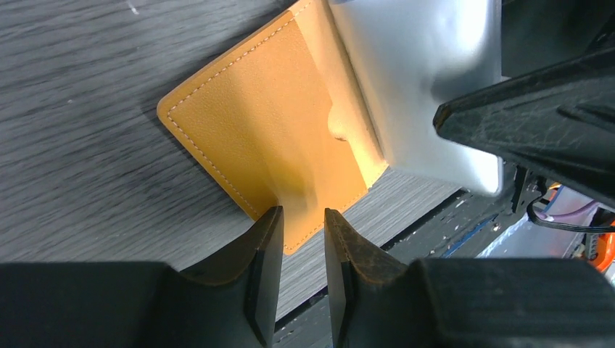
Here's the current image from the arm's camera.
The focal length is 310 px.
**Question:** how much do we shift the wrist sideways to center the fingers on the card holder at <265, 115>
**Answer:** 1.3 centimeters left, approximately.

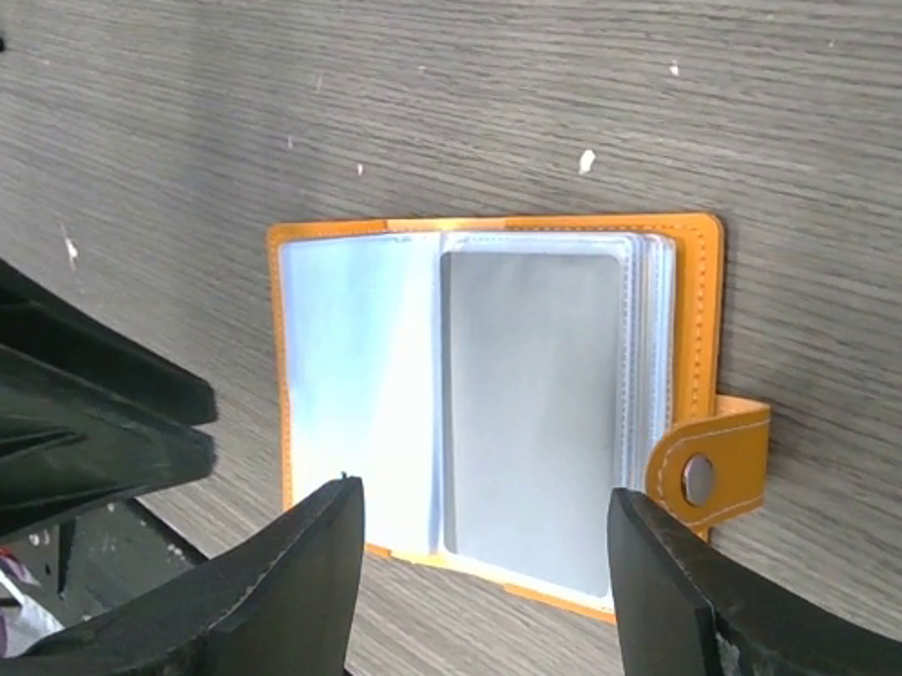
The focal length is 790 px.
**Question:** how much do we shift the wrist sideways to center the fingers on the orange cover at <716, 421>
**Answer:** 4.8 centimeters right, approximately.

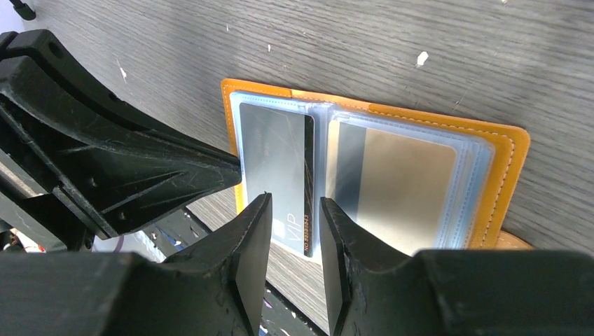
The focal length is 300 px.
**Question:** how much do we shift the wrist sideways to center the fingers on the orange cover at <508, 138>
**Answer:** 7.4 centimeters right, approximately.

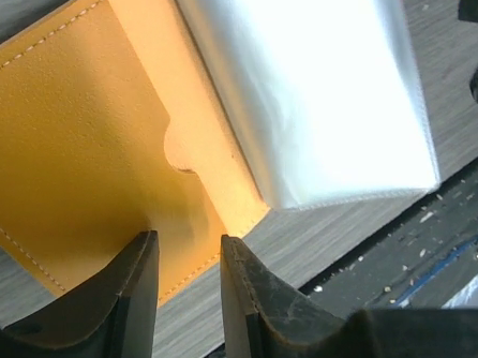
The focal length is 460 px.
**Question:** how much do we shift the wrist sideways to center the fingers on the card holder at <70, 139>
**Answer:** 3.0 centimeters left, approximately.

